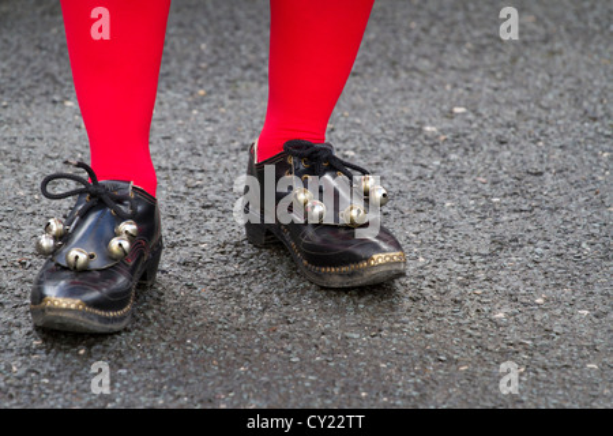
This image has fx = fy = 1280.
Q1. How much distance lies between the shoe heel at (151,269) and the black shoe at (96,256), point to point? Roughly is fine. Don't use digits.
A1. Ten centimetres

